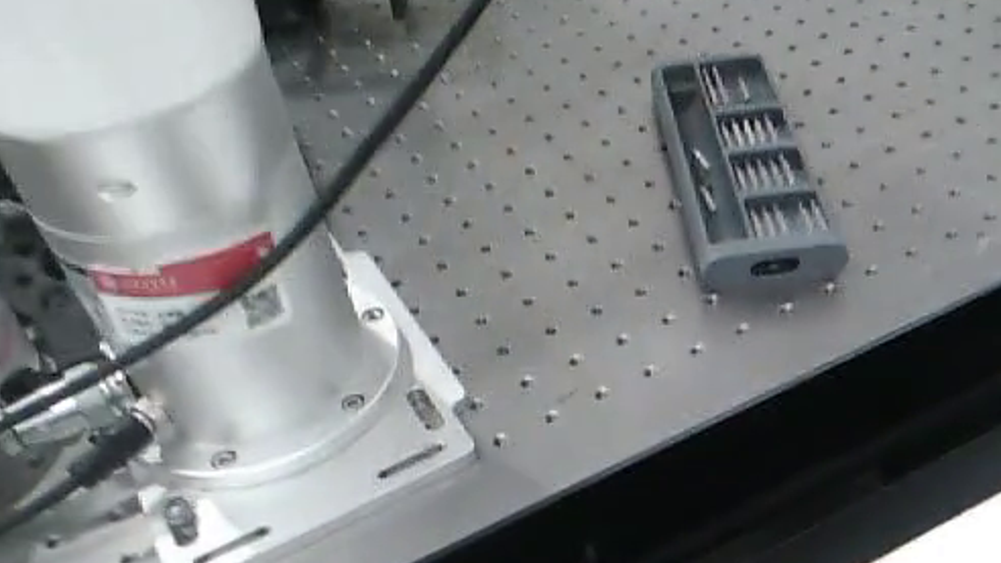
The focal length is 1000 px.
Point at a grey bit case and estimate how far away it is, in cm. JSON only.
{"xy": [753, 173], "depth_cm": 51.9}
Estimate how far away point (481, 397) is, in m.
0.441
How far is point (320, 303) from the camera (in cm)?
39.8
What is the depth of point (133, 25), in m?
0.299
